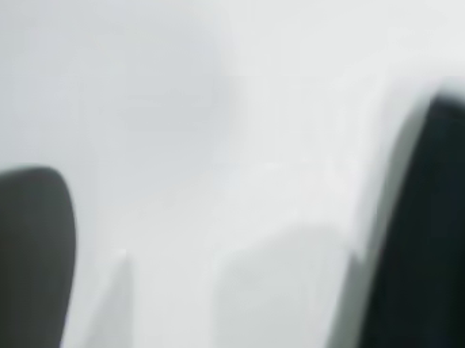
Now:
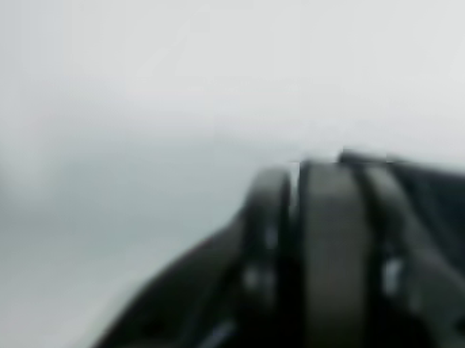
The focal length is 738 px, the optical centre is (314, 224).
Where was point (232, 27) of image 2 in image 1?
out of view
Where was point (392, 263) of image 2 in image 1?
on the gripper
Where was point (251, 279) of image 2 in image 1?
on the gripper
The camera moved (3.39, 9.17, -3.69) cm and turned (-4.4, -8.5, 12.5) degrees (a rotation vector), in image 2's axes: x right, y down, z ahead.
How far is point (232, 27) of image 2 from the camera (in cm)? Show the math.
Same point in image 1: out of view, so can't triangulate
Depth ≈ 20.6 cm
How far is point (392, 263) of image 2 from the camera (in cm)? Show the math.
Same point in image 1: it moves with the camera, so can't triangulate
Depth ≈ 9.9 cm
